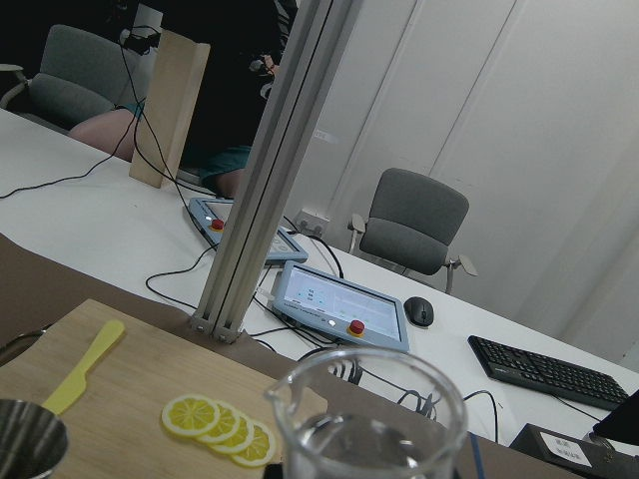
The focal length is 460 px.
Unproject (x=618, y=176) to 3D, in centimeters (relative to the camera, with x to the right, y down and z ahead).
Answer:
(151.6, -31.5, 234.4)

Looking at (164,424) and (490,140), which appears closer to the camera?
(164,424)

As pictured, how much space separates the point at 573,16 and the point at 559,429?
76.89 inches

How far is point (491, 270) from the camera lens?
263.8 centimetres

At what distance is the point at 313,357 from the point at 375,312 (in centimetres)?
92.1

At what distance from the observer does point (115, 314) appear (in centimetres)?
58.3

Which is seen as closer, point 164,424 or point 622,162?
point 164,424

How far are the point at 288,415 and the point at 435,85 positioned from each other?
2.39 meters

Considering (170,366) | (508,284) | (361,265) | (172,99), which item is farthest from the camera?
(508,284)

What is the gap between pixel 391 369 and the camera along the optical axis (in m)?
0.13

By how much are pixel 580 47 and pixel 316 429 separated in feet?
8.40

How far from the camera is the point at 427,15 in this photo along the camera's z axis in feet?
7.15

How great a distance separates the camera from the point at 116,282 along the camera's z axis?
833 millimetres

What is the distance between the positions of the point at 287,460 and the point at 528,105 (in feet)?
8.23

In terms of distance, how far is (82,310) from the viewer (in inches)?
22.40

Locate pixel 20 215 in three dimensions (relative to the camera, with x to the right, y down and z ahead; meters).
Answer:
(-0.594, -0.045, 0.910)

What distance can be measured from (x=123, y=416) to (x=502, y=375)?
2.771 ft

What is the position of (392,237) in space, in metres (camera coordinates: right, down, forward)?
(0.329, -0.004, 2.104)

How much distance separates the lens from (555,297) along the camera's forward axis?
7.923ft

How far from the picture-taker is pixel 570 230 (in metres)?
2.50

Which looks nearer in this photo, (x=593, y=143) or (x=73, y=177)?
(x=73, y=177)

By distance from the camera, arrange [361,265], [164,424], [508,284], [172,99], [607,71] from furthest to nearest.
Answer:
1. [508,284]
2. [607,71]
3. [361,265]
4. [172,99]
5. [164,424]

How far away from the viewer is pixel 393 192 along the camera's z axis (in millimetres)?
2104
